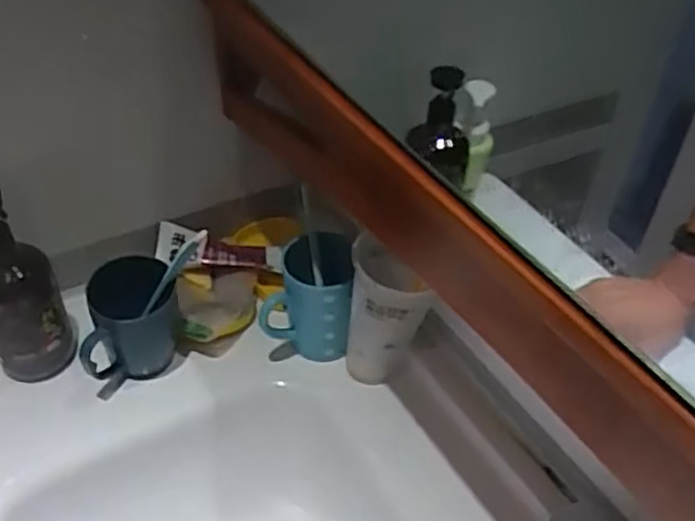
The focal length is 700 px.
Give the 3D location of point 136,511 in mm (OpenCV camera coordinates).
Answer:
(-213, 254, 697)

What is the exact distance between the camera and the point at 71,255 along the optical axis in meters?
0.780

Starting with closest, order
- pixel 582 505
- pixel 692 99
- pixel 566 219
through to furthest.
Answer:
pixel 582 505
pixel 566 219
pixel 692 99

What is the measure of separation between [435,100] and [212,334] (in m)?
0.337

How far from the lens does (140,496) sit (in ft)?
2.293

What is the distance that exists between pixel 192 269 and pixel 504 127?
42.5 cm

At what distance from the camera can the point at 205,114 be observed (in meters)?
0.700

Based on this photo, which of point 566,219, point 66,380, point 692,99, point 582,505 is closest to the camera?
point 582,505

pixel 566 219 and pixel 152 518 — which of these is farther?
pixel 566 219

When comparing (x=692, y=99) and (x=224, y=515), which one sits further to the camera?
(x=692, y=99)

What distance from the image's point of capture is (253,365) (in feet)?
2.373

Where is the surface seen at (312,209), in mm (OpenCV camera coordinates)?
(-41, -58, 796)

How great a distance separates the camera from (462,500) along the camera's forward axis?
672 mm

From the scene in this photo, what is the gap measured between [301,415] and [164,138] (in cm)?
34.7

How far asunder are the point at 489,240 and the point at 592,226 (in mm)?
858

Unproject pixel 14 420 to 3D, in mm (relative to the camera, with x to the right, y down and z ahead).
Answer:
(-338, 163, 693)

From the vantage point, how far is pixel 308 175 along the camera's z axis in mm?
633

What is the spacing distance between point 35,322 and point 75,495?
188 millimetres

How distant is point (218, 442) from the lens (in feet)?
2.339

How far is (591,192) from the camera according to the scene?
109.2 cm

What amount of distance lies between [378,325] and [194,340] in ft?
0.663

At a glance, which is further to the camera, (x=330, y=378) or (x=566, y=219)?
(x=566, y=219)

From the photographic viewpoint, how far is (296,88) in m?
0.519
